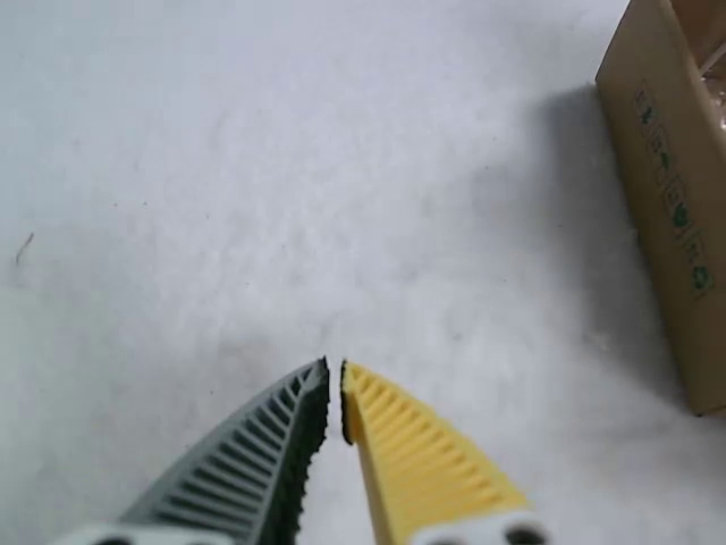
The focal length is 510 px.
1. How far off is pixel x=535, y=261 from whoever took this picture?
208 mm.
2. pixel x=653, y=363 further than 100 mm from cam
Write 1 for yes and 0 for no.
1
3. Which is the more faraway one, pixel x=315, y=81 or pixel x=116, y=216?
Looks like pixel x=315, y=81.
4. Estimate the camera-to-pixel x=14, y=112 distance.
Around 252 mm.
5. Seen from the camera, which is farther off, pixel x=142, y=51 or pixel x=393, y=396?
Farther: pixel x=142, y=51
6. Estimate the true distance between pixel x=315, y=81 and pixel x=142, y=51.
That's roughly 96 mm.
